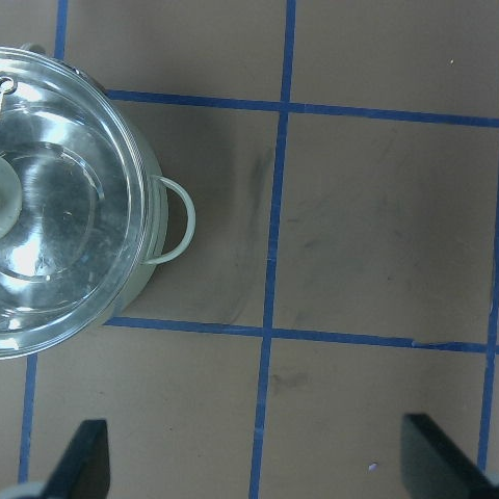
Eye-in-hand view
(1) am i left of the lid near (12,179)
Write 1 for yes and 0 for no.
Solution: 0
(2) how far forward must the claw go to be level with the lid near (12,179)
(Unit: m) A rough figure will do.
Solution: That'd be 0.19 meters.
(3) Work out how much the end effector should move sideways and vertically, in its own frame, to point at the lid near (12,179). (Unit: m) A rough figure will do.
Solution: It's 0.16 meters to the left and 0.09 meters up.
